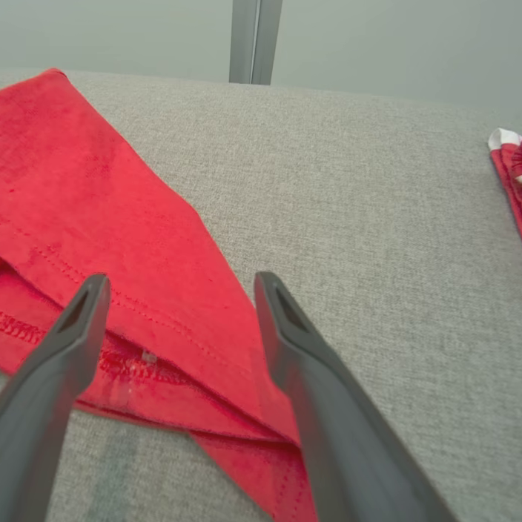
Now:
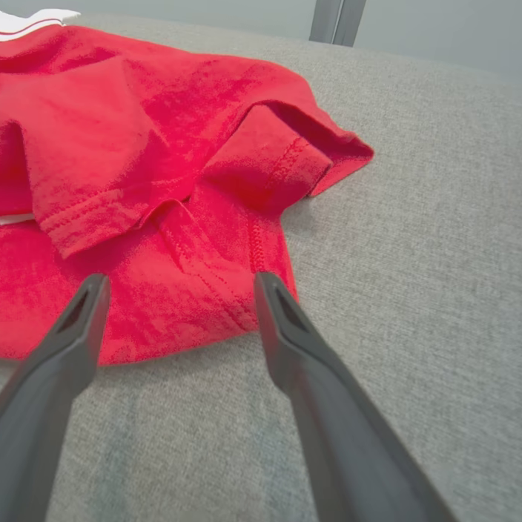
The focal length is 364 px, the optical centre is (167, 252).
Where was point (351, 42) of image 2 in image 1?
[268, 80]
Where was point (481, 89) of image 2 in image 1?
[401, 119]
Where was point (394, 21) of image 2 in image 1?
[305, 53]
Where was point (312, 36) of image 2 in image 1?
[232, 78]
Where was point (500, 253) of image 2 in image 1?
[458, 299]
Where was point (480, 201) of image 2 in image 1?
[426, 241]
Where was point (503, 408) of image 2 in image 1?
[499, 485]
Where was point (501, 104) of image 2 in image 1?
[422, 132]
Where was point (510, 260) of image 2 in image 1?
[469, 305]
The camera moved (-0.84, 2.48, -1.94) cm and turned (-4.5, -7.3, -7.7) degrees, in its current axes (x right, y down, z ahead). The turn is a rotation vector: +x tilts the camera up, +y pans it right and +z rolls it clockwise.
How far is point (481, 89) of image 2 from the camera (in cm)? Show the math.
Same point in image 1: (401, 119)
Lens distortion: too large to triangulate
Estimated depth ≈ 24.5 cm
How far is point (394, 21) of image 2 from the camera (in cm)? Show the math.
Same point in image 1: (305, 53)
Lens distortion: too large to triangulate
Estimated depth ≈ 50.3 cm
